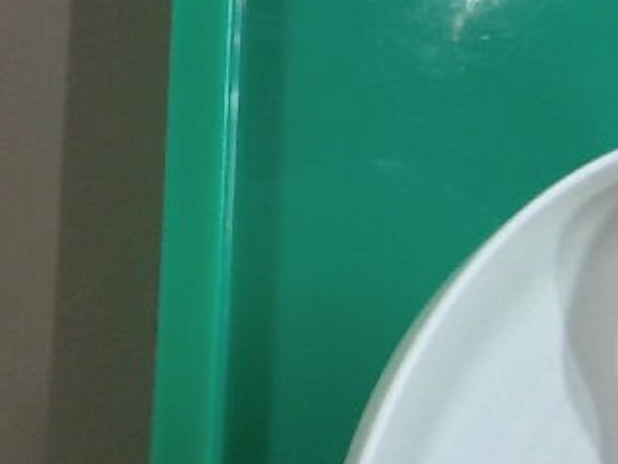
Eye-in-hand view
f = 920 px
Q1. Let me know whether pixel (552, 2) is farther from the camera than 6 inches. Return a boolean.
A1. True

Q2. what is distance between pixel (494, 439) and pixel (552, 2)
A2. 5.8 inches

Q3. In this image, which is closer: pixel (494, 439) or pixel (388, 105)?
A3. Pixel (494, 439)

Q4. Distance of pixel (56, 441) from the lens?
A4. 9.0 inches

